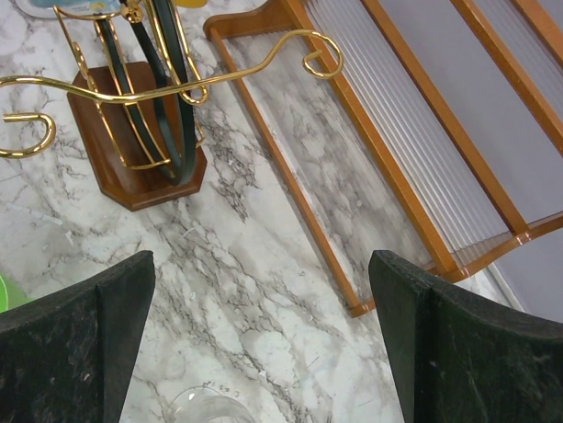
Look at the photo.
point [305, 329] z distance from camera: 45.7 cm.
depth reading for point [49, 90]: 46.9 cm.
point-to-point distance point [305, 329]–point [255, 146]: 26.7 cm.
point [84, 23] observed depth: 52.3 cm.
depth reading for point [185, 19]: 58.5 cm.
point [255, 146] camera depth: 53.6 cm.
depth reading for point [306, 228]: 51.1 cm.
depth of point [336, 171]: 56.5 cm.
